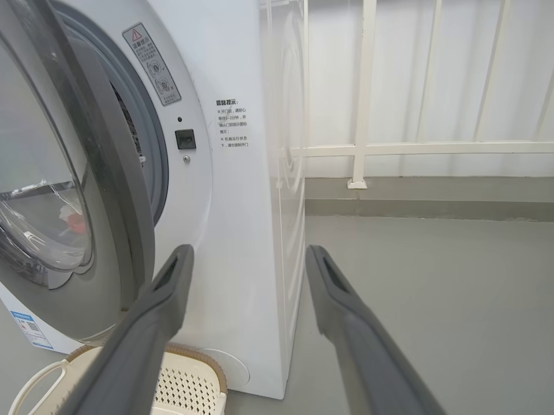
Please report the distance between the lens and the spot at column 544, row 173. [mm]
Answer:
1268 millimetres
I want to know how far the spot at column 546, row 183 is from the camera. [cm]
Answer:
119.9 centimetres
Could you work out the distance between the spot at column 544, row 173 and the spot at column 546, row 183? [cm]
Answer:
9.5 centimetres
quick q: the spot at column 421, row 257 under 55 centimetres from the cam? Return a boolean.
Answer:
false
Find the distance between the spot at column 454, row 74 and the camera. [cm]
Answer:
116.3 centimetres
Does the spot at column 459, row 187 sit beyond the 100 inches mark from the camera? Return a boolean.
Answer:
false
